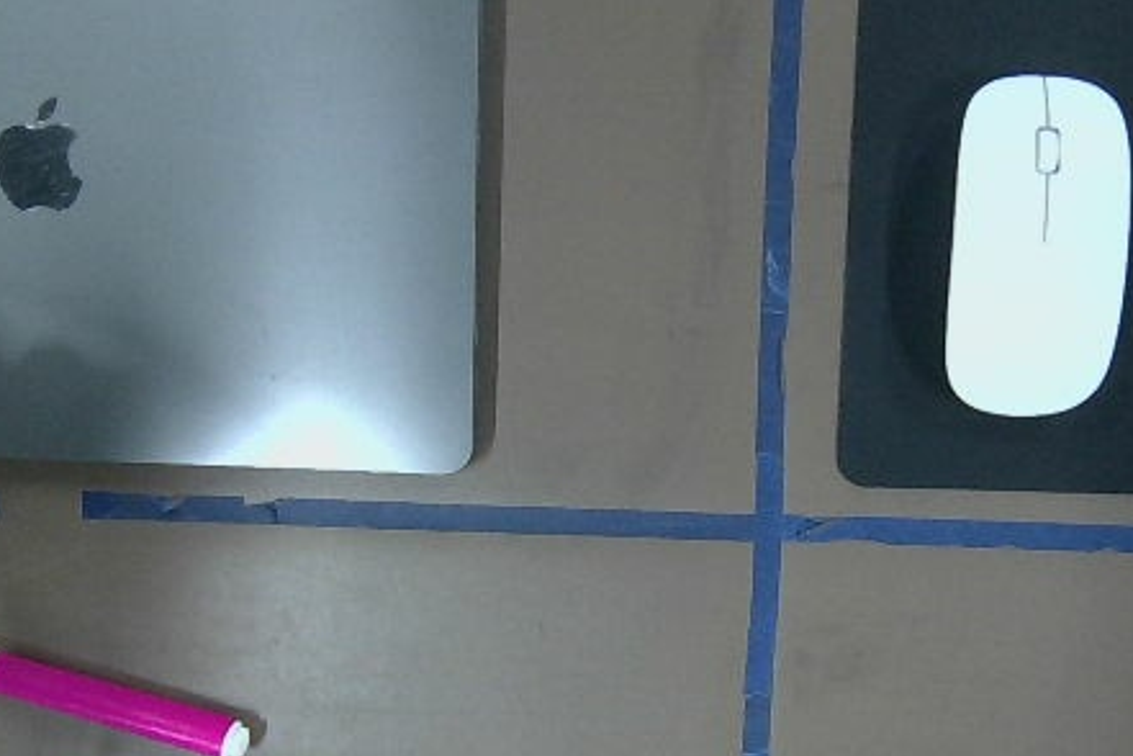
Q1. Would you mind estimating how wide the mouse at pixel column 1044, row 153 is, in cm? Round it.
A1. about 6 cm

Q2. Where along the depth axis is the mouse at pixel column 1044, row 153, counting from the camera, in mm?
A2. about 393 mm

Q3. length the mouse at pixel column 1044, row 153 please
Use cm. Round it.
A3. about 11 cm

